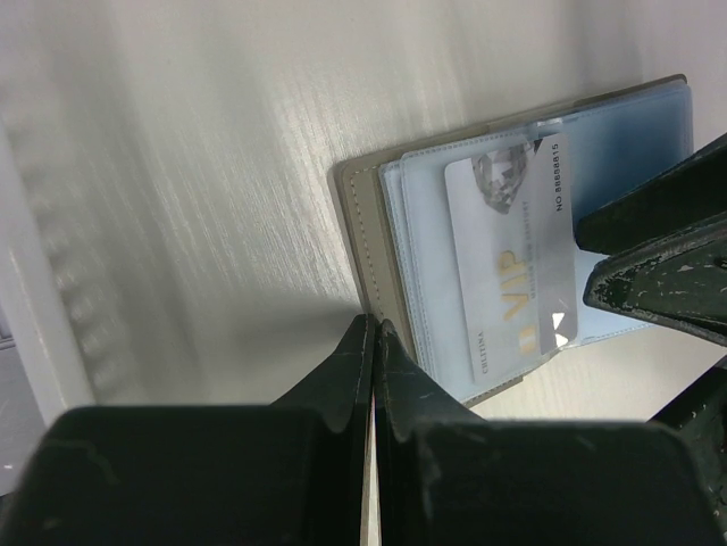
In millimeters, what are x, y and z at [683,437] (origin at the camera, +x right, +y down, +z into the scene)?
(188, 98, 263)

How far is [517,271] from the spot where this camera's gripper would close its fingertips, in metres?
0.060

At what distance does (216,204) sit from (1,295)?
0.053 m

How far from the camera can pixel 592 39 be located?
175mm

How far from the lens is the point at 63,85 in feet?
0.336

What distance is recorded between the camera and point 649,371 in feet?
0.784

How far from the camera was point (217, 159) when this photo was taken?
12.1 cm

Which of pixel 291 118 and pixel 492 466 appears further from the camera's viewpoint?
pixel 291 118

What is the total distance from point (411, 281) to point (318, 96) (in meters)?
0.066

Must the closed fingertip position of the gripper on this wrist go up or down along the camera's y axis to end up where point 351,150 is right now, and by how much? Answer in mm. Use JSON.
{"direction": "up", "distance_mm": 57}

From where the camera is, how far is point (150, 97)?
0.111 m

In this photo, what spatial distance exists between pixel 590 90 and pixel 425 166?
0.091 metres

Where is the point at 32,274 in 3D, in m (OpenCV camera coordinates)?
(-0.080, 0.000, 0.104)

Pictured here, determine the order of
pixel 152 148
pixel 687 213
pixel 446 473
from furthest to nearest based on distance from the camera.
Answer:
pixel 687 213 > pixel 152 148 > pixel 446 473

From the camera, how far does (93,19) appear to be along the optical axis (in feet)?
0.337

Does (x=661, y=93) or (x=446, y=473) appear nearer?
(x=446, y=473)

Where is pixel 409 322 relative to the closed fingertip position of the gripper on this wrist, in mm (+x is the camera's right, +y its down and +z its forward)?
(13, -2, 6)

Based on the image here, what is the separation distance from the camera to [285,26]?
0.122 m

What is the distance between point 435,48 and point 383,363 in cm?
10.5

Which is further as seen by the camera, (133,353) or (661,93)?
(661,93)

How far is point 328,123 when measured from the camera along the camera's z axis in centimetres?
13.3

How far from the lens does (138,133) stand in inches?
4.37

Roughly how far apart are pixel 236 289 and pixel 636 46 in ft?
0.629

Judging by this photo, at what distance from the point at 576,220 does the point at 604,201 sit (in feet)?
0.050

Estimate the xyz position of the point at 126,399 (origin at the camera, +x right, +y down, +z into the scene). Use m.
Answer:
(-0.067, 0.035, 0.121)

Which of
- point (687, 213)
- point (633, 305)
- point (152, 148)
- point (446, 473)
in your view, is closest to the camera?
point (446, 473)

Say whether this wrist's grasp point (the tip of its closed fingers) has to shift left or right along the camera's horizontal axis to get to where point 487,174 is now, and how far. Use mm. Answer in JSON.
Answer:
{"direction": "right", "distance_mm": 39}
